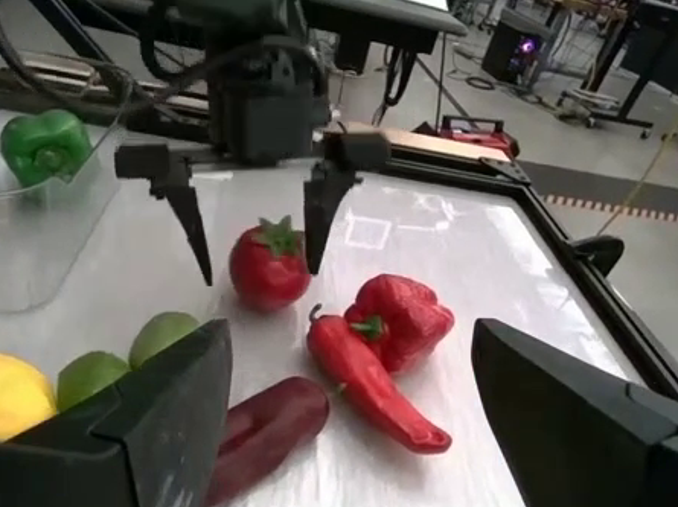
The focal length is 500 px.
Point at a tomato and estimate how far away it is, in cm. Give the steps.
Pixel: (267, 267)
Edge pixels: (259, 220), (276, 311)
Size in pixels = sqrt((276 - 259)^2 + (311 - 220)^2) = 93 px
True size: about 7.1 cm
Distance = focal length * true size / size in pixels = 500 * 7.1 / 93 = 38.2 cm
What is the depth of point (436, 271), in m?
0.512
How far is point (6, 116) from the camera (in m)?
0.579
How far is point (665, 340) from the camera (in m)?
1.976
